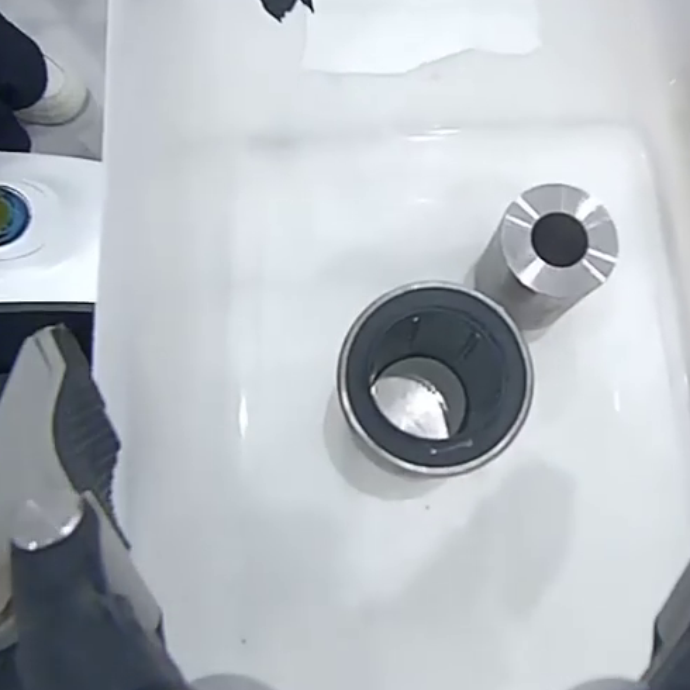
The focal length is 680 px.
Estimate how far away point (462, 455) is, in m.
0.171
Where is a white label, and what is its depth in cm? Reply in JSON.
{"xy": [430, 11], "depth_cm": 20.7}
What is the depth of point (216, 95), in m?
0.247
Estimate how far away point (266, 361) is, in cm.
24.2
